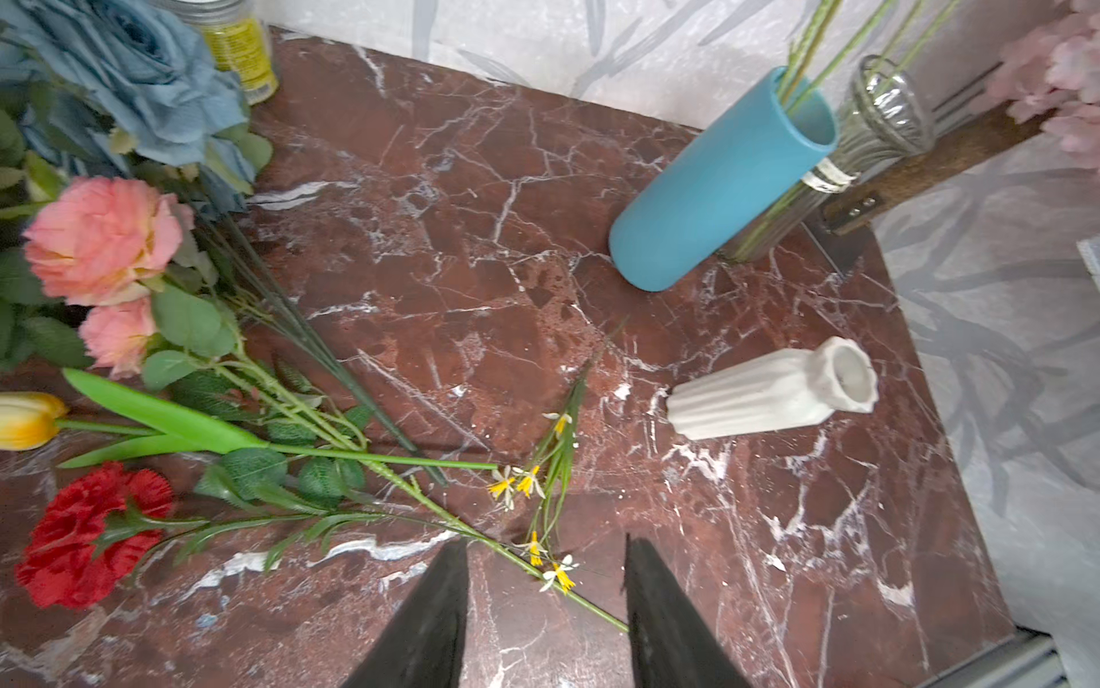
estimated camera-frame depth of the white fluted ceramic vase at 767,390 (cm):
31
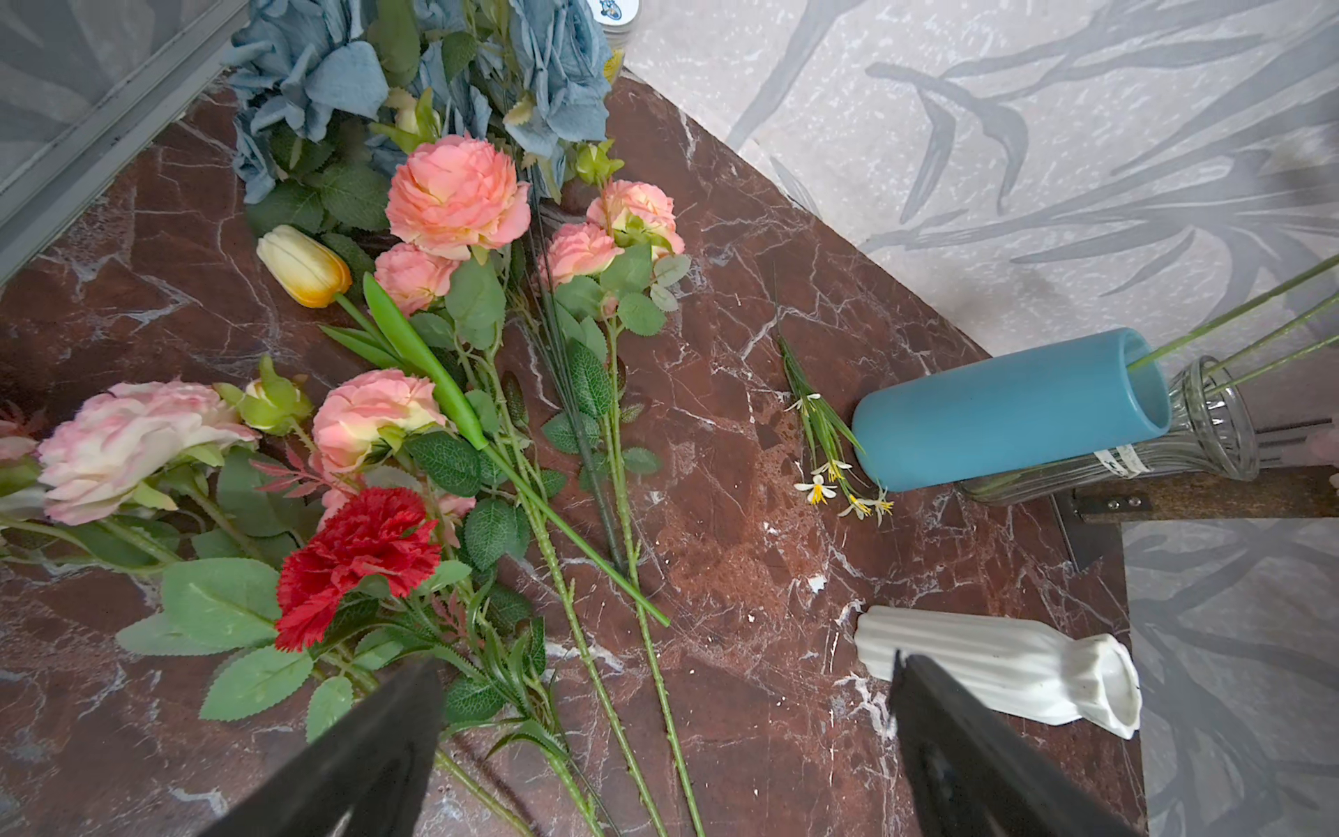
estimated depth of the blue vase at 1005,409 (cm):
36
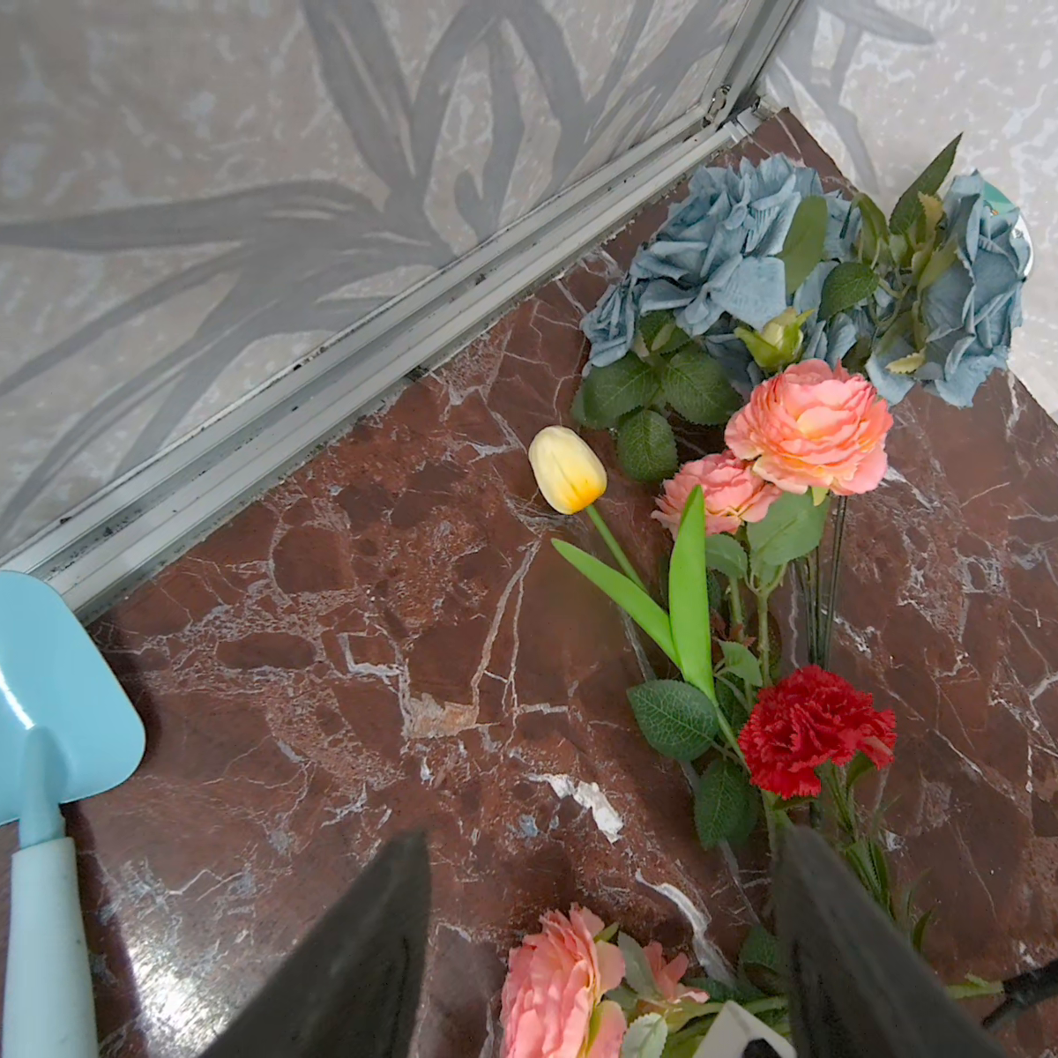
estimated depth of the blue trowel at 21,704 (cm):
23
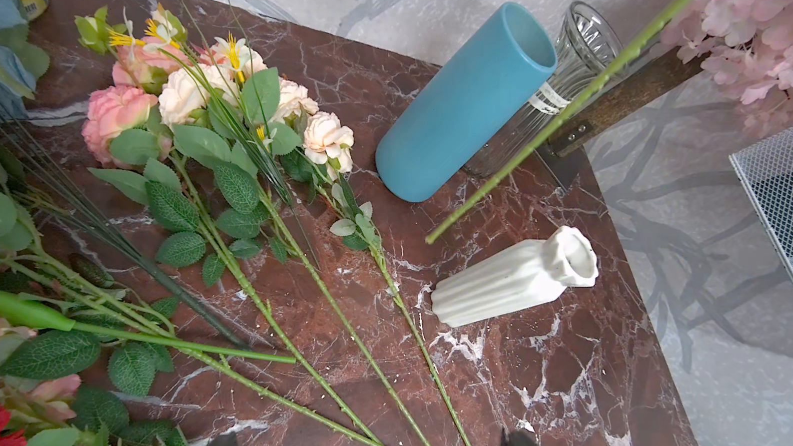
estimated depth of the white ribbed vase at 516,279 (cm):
32
